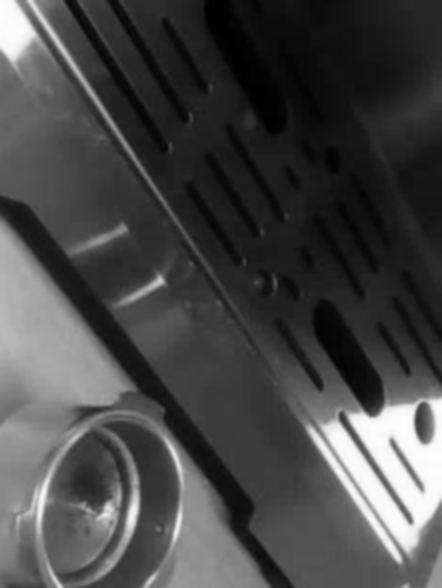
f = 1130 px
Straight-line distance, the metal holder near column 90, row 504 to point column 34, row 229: 104 mm.
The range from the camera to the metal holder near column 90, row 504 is 336 mm.
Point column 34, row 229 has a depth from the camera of 389 mm.
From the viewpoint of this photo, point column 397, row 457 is 450 mm away.
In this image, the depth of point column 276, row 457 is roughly 405 mm.
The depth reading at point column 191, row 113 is 373 mm.
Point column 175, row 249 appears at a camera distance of 363 mm.
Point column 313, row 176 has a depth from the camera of 425 mm.
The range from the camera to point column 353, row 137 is 447 mm.
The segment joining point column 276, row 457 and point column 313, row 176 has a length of 104 mm.
